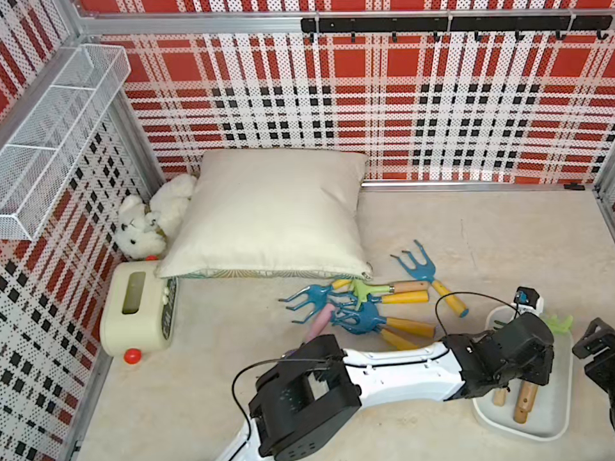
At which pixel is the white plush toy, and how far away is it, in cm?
(143, 225), 105.3 cm
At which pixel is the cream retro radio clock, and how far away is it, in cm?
(138, 307), 89.9 cm
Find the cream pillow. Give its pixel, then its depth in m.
(271, 213), 1.020 m
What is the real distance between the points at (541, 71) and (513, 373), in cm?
67.9
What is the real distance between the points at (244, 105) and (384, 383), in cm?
79.4
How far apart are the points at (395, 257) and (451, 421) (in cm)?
37.7
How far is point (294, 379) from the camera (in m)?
0.53
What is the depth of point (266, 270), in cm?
95.3
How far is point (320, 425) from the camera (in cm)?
48.9
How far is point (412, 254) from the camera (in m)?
1.10
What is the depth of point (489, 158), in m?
1.25
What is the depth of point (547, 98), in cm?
109.2
